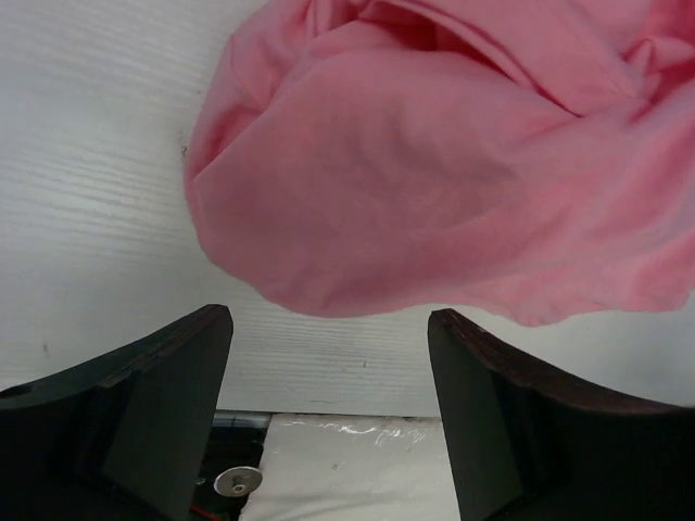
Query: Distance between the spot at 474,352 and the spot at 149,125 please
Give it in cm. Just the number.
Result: 14.4
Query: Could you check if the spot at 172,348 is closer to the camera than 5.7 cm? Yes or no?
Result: no
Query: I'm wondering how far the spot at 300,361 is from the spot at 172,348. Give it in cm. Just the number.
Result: 14.3
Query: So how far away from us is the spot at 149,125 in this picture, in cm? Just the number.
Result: 16.3
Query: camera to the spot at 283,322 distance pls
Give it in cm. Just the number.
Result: 22.3
